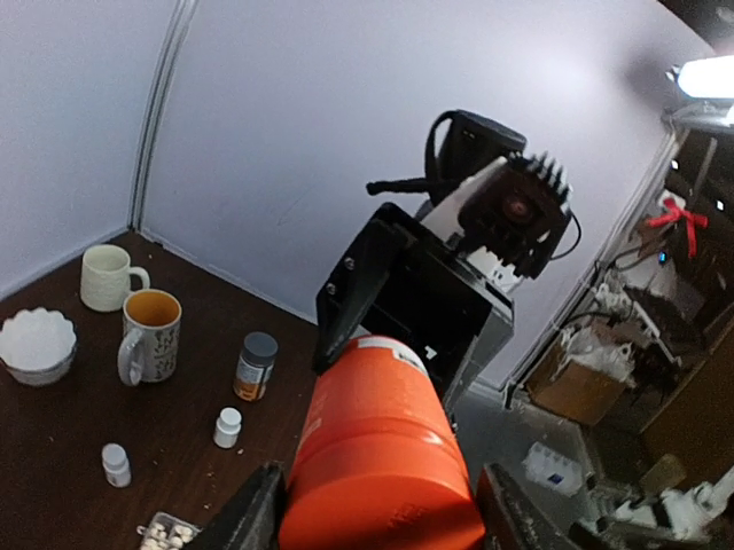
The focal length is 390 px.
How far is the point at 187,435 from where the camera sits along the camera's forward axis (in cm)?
47.2

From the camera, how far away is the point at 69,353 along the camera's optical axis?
429 mm

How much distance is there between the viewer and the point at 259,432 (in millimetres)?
534

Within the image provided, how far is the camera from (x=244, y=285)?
87.7 cm

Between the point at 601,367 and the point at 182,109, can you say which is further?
the point at 601,367

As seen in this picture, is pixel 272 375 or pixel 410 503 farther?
pixel 272 375

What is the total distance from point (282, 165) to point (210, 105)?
22.1cm

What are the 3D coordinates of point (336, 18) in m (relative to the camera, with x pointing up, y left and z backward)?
(0.510, 0.078, -0.613)

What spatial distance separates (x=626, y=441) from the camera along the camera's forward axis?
232.4 cm

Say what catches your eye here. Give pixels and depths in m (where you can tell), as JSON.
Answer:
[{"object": "mug", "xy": [150, 335], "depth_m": 0.459}, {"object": "white bowl", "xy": [37, 342]}, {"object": "cream cup", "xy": [109, 279], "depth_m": 0.550}]

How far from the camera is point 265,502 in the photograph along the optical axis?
76 millimetres

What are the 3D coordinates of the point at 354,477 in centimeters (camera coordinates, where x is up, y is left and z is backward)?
(-4.0, 0.5, -7.4)

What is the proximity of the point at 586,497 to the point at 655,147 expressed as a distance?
734 millimetres

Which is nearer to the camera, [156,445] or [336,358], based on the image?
[336,358]

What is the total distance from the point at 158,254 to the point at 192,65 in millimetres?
433

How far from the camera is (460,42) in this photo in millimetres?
598

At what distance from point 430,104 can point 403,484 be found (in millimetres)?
701

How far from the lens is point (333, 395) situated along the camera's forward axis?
0.119 m
